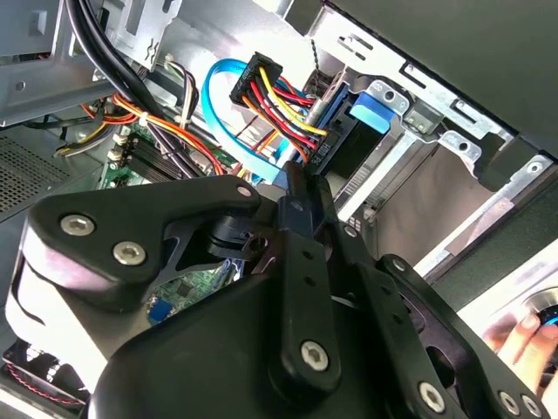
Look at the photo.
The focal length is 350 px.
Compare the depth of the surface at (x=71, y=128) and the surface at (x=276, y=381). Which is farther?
The surface at (x=71, y=128)

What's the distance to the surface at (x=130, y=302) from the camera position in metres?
~0.069 m

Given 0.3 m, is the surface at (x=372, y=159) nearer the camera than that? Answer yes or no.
Yes

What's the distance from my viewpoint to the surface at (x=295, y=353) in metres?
~0.062 m

